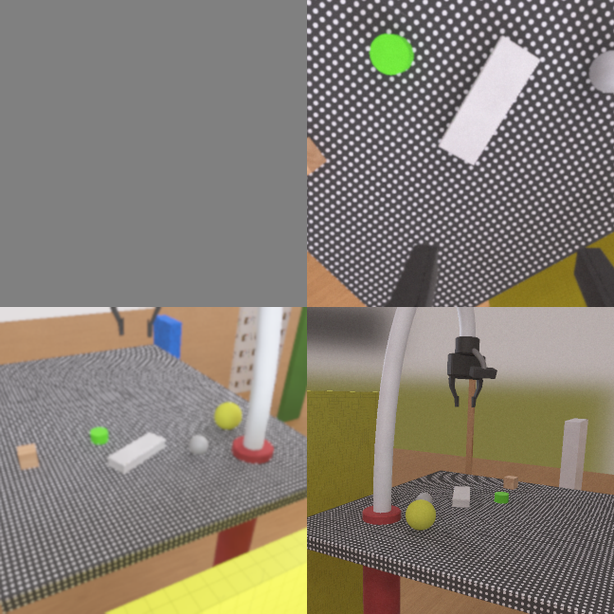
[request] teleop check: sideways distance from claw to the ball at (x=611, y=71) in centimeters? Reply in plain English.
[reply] The side-to-side move that centers the gripper on the ball at (x=611, y=71) is 12.2 centimeters to the right.
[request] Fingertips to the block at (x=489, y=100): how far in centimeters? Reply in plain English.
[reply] The block at (x=489, y=100) sits 23.8 centimeters from the gripper's fingertips.
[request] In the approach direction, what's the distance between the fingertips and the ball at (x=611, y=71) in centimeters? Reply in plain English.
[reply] The approach-axis offset between the TCP and the ball at (x=611, y=71) is 22.1 centimeters.
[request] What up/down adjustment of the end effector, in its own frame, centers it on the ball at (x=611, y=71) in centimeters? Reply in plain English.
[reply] Aligning the fingers with the ball at (x=611, y=71), as seen in the wrist camera, takes a vertical move of 3.7 centimeters up.
